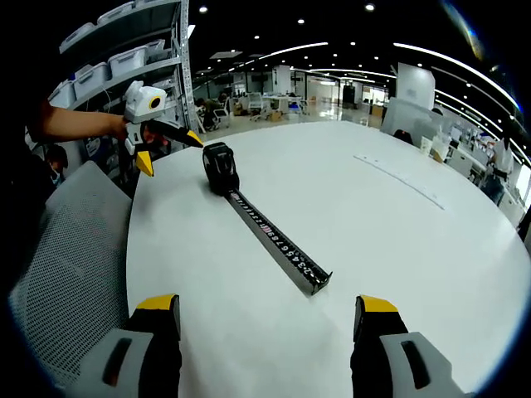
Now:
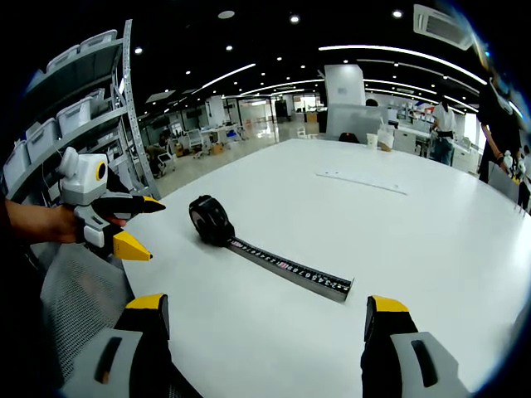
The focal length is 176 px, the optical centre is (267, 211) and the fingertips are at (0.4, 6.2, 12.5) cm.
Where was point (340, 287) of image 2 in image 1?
[312, 276]
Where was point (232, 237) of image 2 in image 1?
[235, 189]
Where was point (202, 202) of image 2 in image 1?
[213, 147]
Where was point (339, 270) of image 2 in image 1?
[325, 258]
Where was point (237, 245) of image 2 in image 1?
[235, 197]
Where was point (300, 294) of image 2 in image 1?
[271, 268]
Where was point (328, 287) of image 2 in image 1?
[300, 271]
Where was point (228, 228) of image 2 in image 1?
[233, 178]
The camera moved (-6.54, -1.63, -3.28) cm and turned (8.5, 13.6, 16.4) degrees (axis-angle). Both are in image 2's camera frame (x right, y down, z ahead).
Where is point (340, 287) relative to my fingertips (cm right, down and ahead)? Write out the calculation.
Same point in image 1: (312, 276)
Lens distortion: too large to triangulate
Estimated depth ≈ 19.4 cm
Right of the camera ≈ 9.2 cm
Down from the camera ≈ 9.6 cm
From the fingertips = (right, down, depth) − fingertips = (9.2, 9.6, 19.4) − (0.4, 6.2, 12.5) = (8.8, 3.4, 6.9) cm
Between the fingers? no
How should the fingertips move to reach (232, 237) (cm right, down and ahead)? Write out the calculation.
Same point in image 1: (235, 189)
Lens distortion: small
With the camera's turn undone = (235, 189) rotated by (-8.5, -13.6, -16.4) degrees = (188, 231)
Disparity in x = 188 − 232 = -44 px
Pixels from centre = 188 − 267 = -79 px
Depth = (focal length × move right − pixels from centre × move ahead) ÷ disparity = (176 × (-6.54) − (-79) × (-3.28)) ÷ (-44) = (-1151.04 − 259.12) ÷ (-44) = -1410.16 ÷ (-44) = 32.0 cm
Right of the camera ≈ -6.5 cm
Down from the camera ≈ 4.8 cm
From the fingertips = (right, down, depth) − fingertips = (-6.5, 4.8, 32.0) − (0.4, 6.2, 12.5) = (-6.9, -1.4, 19.5) cm
Between the fingers? no
